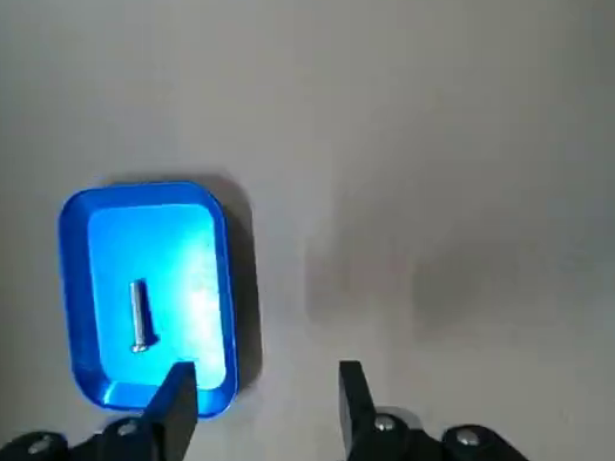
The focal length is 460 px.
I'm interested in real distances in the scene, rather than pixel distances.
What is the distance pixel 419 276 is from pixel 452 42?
0.300 feet

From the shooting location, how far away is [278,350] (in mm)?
204

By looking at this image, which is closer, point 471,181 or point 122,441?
point 122,441

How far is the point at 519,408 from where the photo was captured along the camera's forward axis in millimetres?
182

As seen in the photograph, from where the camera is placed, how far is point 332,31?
0.18 m

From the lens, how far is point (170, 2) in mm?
199

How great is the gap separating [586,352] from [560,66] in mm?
106

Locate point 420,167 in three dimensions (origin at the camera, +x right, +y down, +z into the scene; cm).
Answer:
(4.5, -2.5, 18.0)

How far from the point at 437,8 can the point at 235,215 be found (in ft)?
0.38

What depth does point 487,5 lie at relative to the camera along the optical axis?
0.549 feet

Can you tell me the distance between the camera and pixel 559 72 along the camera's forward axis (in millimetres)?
164

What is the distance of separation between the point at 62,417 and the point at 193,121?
6.85 inches

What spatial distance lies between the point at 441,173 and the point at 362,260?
0.156 ft

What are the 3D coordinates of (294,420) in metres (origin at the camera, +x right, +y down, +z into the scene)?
(-0.006, 0.086, 0.206)

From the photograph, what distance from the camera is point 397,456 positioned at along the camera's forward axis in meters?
0.09

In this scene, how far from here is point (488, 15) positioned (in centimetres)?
16.8

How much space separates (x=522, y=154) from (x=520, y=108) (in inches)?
0.67

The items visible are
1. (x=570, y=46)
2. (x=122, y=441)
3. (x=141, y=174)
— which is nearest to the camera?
(x=122, y=441)

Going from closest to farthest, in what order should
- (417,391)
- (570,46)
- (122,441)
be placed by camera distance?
(122,441)
(570,46)
(417,391)

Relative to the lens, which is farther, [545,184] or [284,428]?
[284,428]

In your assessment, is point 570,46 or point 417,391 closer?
point 570,46

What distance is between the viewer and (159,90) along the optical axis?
8.09 inches

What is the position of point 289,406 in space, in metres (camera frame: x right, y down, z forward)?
(-0.008, 0.079, 0.206)
